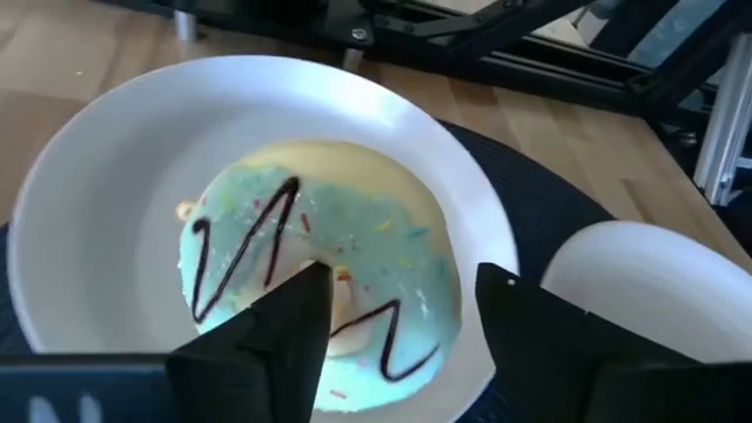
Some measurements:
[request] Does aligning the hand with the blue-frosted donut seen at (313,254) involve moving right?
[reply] no
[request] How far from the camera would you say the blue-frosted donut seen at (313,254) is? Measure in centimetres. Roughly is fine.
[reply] Its depth is about 10 centimetres.
